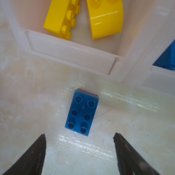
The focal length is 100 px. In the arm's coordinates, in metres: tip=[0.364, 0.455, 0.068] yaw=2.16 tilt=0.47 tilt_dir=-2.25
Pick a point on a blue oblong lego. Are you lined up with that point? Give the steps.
Blue oblong lego: at (82, 111)
Where the gripper would land: (82, 126)
Error right in the image ≈ 0.000 m
Error up in the image ≈ 0.017 m
Image right, in the arm's axes = (cos(yaw), sin(yaw)) = (cos(2.16), sin(2.16)) = (-0.556, 0.831)
Image up, in the arm's axes = (-sin(yaw), cos(yaw)) = (-0.831, -0.556)
Move = error right · image right + error up · image up = 0.000 · (-0.556, 0.831) + 0.017 · (-0.831, -0.556) = (-0.014, -0.009) m
Goal = tip + move = (0.364, 0.455) + (-0.014, -0.009) = (0.350, 0.446) m
Distance to move = √((-0.014)² + (-0.009)²) = 0.017 m
Lined up (within 0.02 m)? 0.017 < 0.02, so yes
